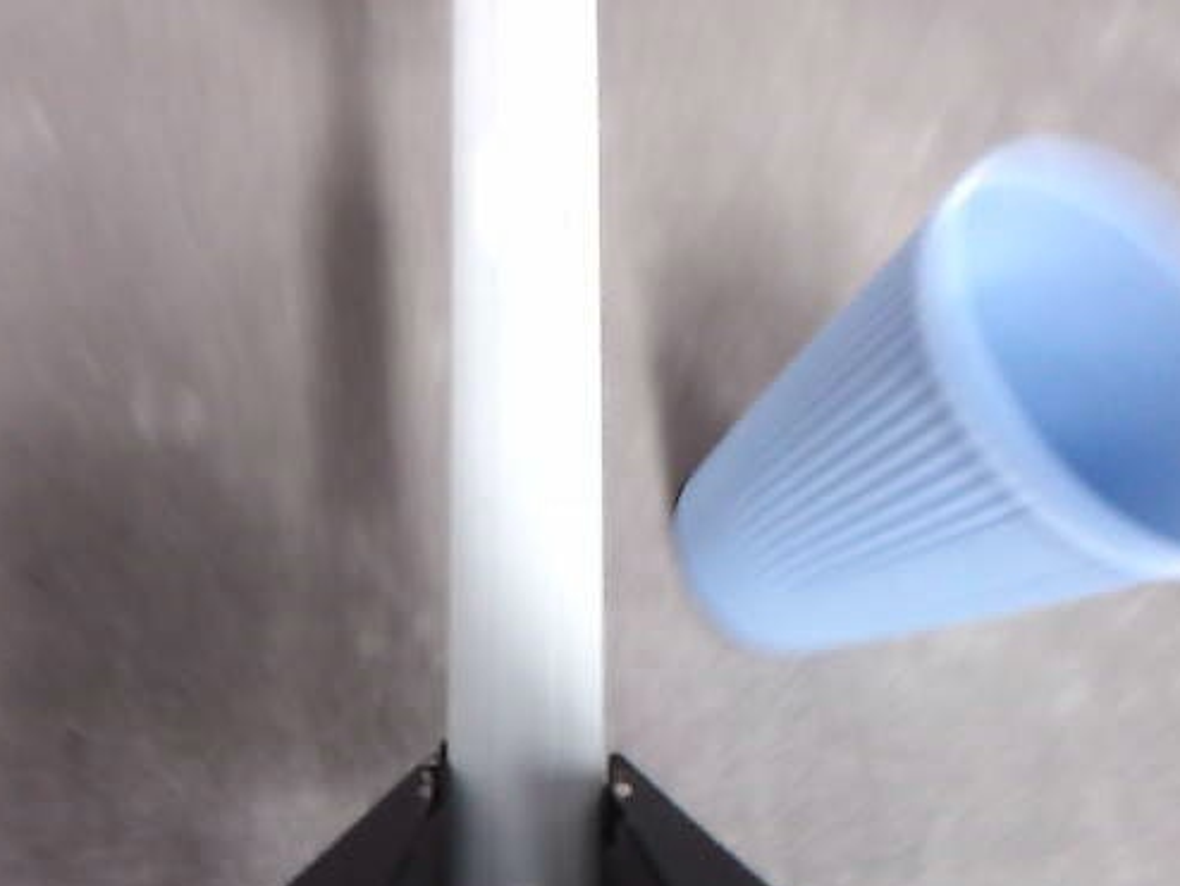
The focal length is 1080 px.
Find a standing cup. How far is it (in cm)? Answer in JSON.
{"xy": [987, 445], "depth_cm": 17.2}
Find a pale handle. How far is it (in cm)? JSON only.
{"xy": [526, 478], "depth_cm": 11.8}
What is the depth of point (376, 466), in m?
0.25
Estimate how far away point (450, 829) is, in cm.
12.0
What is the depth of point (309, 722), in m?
0.22
